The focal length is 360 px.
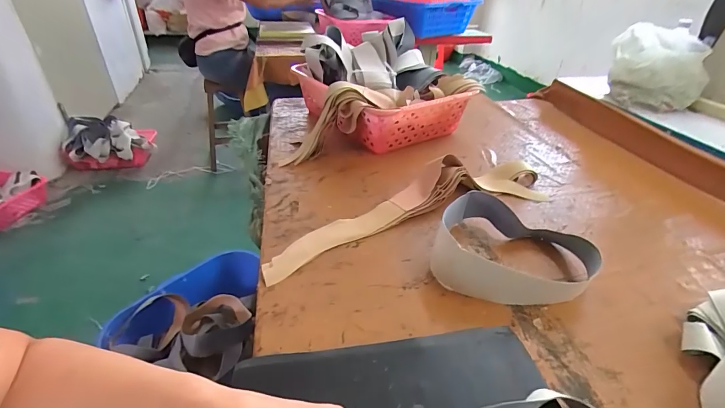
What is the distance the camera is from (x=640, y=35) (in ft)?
3.069

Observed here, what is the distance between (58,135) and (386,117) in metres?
1.786

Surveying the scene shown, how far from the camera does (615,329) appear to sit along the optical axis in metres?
0.451

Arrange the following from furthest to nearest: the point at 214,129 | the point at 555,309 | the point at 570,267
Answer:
the point at 214,129 → the point at 570,267 → the point at 555,309

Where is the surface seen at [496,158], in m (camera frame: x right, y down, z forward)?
(0.303, -0.104, 0.823)

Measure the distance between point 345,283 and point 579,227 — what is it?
0.413m

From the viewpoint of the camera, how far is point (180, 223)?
166.9 centimetres

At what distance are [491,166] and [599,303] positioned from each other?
0.385m

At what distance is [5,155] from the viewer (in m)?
1.582

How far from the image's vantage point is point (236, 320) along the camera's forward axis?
3.582 feet

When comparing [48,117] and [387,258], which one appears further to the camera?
[48,117]

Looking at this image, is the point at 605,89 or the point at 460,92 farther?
the point at 605,89

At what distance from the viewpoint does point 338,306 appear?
0.467 metres

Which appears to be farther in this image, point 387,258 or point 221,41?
point 221,41

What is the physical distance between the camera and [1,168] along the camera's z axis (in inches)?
61.34

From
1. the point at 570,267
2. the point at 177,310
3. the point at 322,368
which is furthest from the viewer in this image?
the point at 177,310

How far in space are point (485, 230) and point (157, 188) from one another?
5.737 feet

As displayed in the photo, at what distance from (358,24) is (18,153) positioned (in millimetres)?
1607

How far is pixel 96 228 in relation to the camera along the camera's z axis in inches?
61.51

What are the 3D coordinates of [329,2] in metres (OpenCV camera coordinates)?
(-0.143, -0.874, 1.566)

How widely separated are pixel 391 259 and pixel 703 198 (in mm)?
625

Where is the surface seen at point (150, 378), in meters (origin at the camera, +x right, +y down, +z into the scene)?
(-0.159, 0.131, 0.273)

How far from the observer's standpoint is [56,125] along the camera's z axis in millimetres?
1692
